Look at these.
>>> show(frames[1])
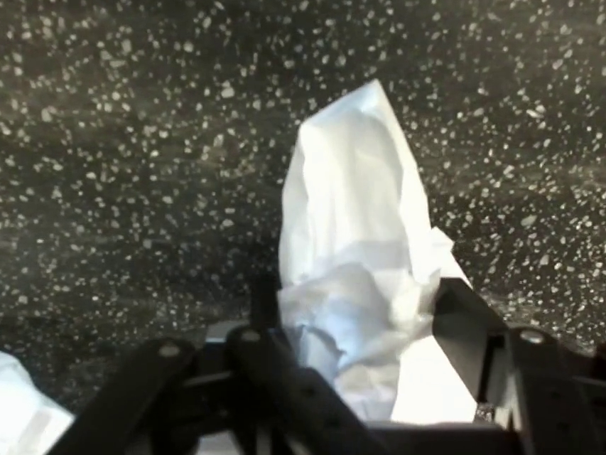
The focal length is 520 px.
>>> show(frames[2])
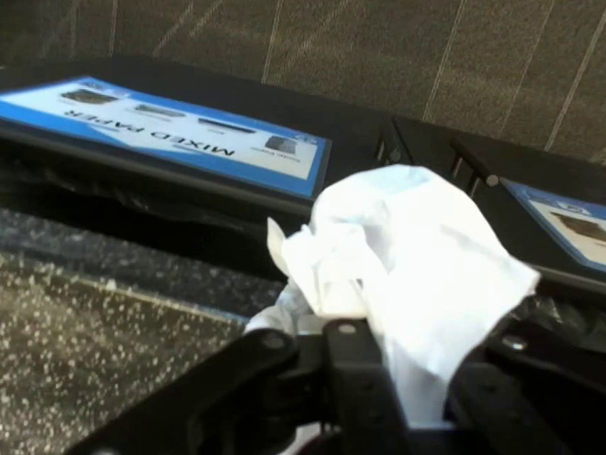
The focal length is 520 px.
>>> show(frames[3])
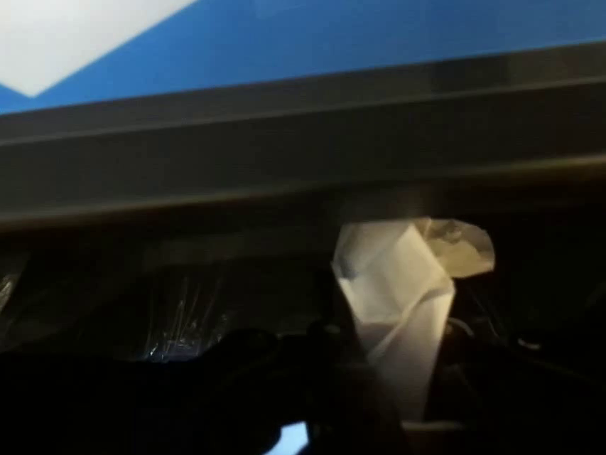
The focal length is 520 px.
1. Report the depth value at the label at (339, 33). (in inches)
It's 3.9 inches away.
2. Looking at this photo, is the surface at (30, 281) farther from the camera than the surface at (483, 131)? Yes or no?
yes
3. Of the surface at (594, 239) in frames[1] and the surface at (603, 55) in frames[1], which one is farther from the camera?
That would be the surface at (594, 239) in frames[1].
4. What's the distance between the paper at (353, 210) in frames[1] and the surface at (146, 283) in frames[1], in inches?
Close to 3.1 inches.
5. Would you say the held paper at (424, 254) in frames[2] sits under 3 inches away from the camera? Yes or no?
no
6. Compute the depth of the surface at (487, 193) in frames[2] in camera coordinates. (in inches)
Around 20.0 inches.
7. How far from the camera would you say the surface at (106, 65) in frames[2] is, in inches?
That's 27.3 inches.
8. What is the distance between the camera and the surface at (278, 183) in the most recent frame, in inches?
It's 3.7 inches away.
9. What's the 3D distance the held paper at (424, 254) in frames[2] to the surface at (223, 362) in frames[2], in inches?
I'd say 2.4 inches.
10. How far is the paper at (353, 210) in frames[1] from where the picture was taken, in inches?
That's 5.8 inches.
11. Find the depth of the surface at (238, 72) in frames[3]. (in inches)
The depth is 3.9 inches.
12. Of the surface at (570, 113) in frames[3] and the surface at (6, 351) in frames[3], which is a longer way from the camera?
The surface at (6, 351) in frames[3] sits farther back.
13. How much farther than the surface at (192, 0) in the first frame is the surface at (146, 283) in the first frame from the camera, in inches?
1.8 inches, approximately.
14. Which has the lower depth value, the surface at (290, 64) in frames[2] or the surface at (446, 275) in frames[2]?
It's the surface at (446, 275) in frames[2].
